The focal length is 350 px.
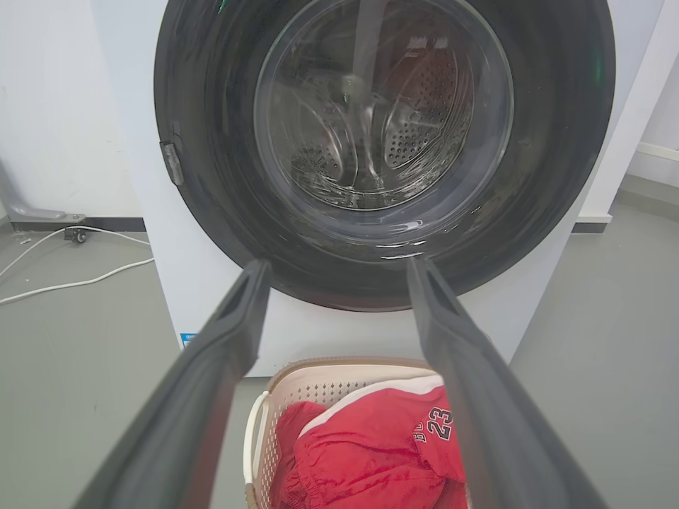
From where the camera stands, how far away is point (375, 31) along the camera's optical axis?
367 mm

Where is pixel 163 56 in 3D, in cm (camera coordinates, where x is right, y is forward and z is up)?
(-17.2, 33.2, 19.3)

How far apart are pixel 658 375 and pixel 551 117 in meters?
0.703

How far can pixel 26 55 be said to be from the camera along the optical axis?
818mm

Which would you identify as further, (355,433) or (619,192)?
(619,192)

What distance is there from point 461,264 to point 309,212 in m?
0.218

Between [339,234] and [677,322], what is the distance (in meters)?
0.967

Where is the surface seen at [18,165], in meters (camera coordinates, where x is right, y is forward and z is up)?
(-0.917, 0.978, 0.255)

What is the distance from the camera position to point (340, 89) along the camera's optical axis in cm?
40.9

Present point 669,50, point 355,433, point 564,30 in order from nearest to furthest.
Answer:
point 564,30, point 355,433, point 669,50

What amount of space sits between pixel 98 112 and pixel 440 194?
3.057ft

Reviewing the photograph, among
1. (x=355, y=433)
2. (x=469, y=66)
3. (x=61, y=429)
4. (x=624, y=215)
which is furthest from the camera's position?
(x=624, y=215)

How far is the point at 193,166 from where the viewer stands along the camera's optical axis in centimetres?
38.8

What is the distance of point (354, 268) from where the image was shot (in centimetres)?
47.5

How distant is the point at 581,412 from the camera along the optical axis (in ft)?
2.081

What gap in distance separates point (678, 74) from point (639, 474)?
168.8cm

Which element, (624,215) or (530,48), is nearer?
(530,48)

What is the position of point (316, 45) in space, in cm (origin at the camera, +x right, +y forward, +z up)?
(-2.6, 37.5, 23.2)

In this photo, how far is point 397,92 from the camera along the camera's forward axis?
0.414m

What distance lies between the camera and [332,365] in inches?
21.06

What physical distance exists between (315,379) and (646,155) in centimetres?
186.9

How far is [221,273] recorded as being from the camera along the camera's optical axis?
0.510m

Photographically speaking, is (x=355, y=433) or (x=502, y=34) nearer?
(x=502, y=34)
